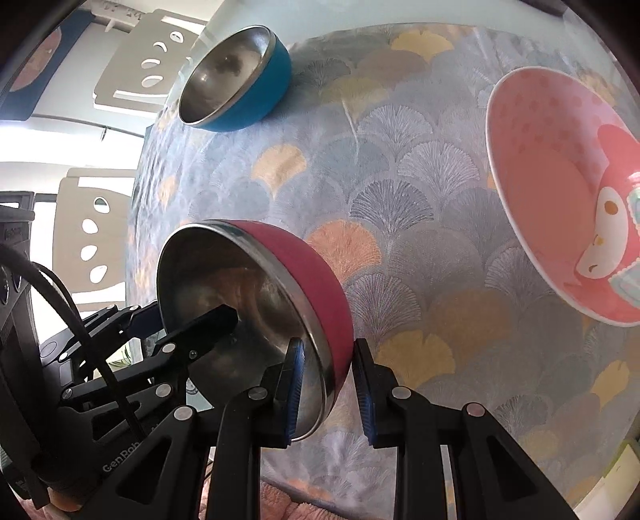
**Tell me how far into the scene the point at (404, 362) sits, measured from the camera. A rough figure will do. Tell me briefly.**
15 cm, roughly.

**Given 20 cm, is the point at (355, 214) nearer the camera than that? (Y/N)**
Y

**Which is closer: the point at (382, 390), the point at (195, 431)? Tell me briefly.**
Should be the point at (195, 431).

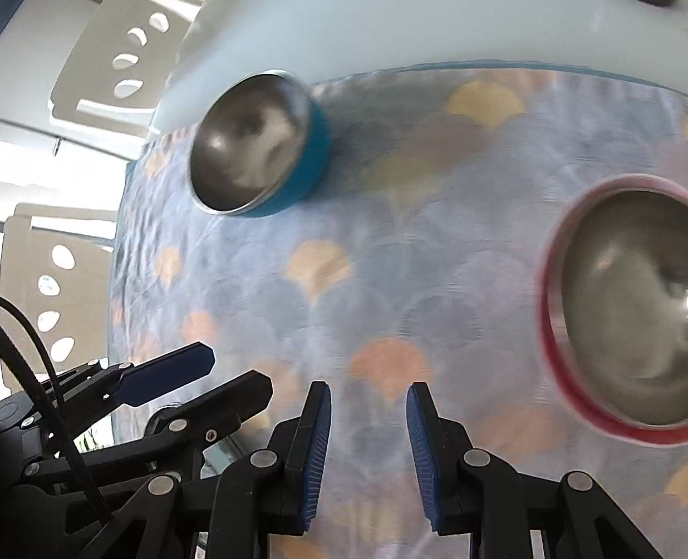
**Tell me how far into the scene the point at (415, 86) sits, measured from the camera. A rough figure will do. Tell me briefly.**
22 cm, roughly.

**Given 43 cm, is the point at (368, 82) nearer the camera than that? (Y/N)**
Y

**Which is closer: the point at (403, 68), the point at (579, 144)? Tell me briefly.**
Should be the point at (579, 144).

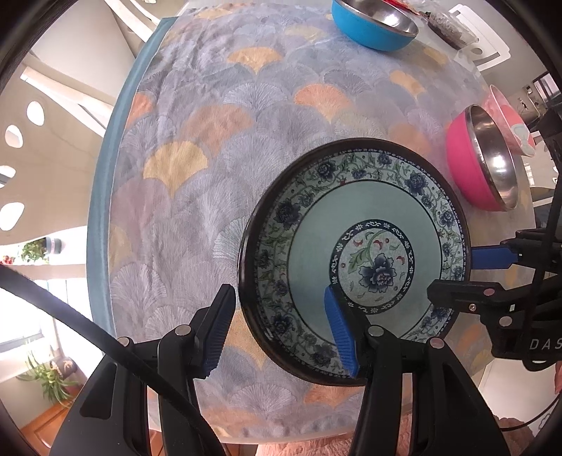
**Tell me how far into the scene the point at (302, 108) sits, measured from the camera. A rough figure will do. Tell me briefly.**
17 cm, roughly.

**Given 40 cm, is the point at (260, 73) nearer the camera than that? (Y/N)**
Y

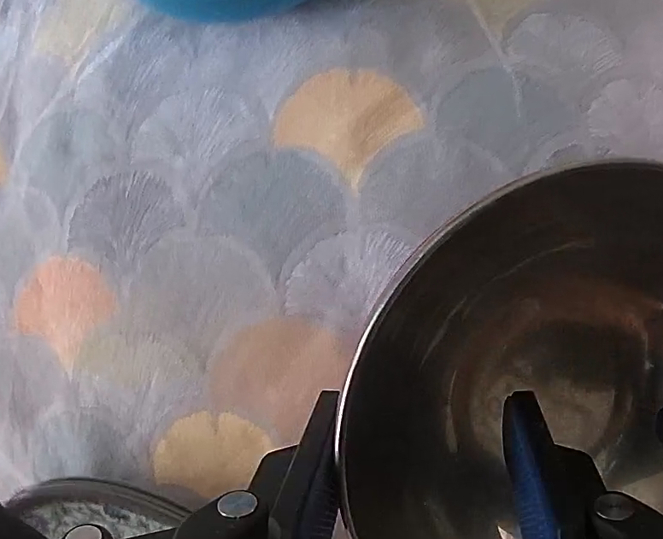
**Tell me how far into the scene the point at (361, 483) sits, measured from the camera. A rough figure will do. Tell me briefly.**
11 cm, roughly.

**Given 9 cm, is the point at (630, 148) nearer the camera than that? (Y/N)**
N

